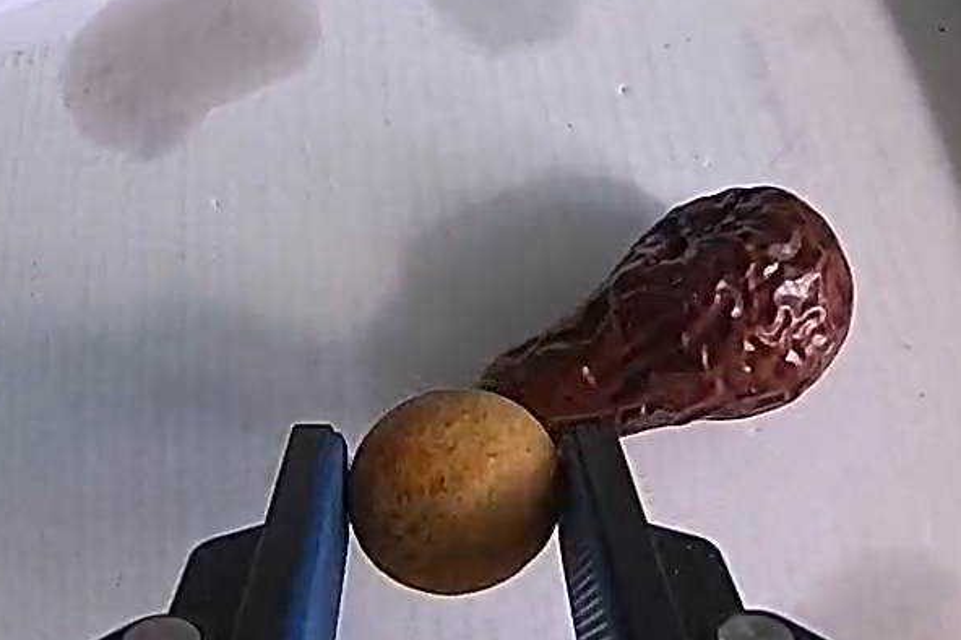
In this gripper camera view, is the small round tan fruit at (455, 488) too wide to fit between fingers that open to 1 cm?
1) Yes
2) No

1) Yes

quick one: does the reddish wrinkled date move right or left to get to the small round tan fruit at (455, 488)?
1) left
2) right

1) left

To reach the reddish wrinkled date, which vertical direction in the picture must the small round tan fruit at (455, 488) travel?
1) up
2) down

1) up

